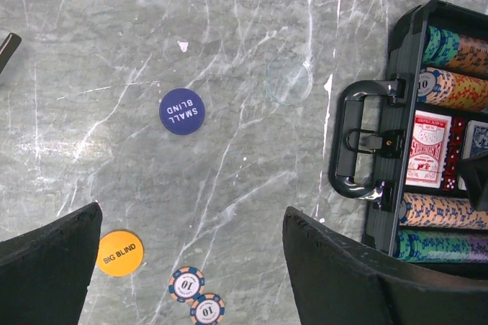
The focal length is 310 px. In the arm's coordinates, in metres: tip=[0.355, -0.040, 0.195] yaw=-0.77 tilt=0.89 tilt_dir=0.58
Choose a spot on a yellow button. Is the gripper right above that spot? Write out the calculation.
Yellow button: pixel (121, 248)
Spot straight below the gripper: (152, 186)
Offset right in the image ≈ -0.031 m
Offset up in the image ≈ -0.064 m
Image right, in the arm's axes = (cos(yaw), sin(yaw)) = (cos(-0.77), sin(-0.77)) = (0.718, -0.696)
Image up, in the arm's axes = (-sin(yaw), cos(yaw)) = (0.696, 0.718)
Move = offset right · image right + offset up · image up = -0.031 · (0.718, -0.696) + (-0.064) · (0.696, 0.718) = (-0.067, -0.024) m
Target = tip + move = (0.355, -0.040) + (-0.067, -0.024) = (0.288, -0.064) m
Distance to move = √((-0.067)² + (-0.024)²) = 0.071 m
Lined up (within 0.02 m)? 0.071 ≥ 0.02, so no
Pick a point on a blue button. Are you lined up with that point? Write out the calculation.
Blue button: pixel (183, 108)
Spot straight below the gripper: (152, 186)
Offset right in the image ≈ 0.030 m
Offset up in the image ≈ 0.082 m
Image right, in the arm's axes = (cos(yaw), sin(yaw)) = (cos(-0.77), sin(-0.77)) = (0.718, -0.696)
Image up, in the arm's axes = (-sin(yaw), cos(yaw)) = (0.696, 0.718)
Move = offset right · image right + offset up · image up = 0.030 · (0.718, -0.696) + 0.082 · (0.696, 0.718) = (0.079, 0.038) m
Target = tip + move = (0.355, -0.040) + (0.079, 0.038) = (0.434, -0.002) m
Distance to move = √(0.079² + 0.038²) = 0.088 m
Lined up (within 0.02 m)? 0.088 ≥ 0.02, so no
